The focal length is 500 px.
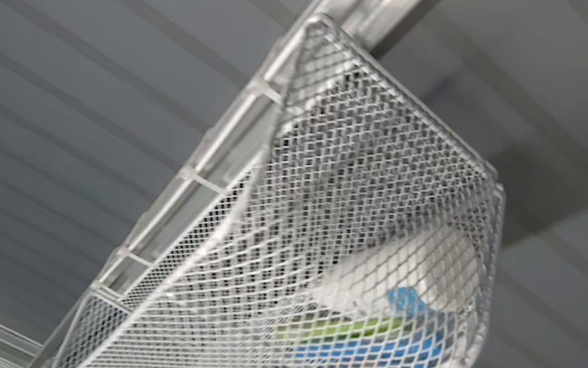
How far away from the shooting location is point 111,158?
16.35 inches

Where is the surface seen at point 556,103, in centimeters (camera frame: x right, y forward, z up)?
(13.4, 22.9, 3.8)

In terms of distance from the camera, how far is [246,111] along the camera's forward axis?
27.5cm

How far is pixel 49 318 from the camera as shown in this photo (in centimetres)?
75.8

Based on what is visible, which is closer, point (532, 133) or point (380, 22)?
point (380, 22)

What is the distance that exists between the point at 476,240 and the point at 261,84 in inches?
4.85

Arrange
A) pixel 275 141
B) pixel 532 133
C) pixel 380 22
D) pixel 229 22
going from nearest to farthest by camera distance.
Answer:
pixel 275 141 < pixel 380 22 < pixel 532 133 < pixel 229 22

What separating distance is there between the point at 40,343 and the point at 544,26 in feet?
2.787

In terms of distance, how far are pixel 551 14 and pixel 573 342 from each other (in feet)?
0.935

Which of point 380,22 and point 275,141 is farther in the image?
point 380,22

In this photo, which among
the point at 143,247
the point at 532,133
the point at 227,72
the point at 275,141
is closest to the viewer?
the point at 275,141

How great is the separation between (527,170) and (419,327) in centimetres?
12.2

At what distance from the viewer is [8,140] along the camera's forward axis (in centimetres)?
44.8

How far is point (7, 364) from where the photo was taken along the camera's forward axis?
853mm

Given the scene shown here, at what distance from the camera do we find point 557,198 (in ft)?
0.900

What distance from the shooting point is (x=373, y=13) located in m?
0.204

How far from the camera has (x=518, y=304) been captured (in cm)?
36.4

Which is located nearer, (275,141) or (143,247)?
(275,141)

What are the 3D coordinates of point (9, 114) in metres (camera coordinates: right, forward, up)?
(-0.198, 0.418, 0.051)

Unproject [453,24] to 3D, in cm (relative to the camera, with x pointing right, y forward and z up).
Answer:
(7.6, 22.2, 7.2)

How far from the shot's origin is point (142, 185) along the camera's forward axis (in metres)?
0.430

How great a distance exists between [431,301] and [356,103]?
0.279ft

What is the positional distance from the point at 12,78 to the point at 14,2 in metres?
0.071
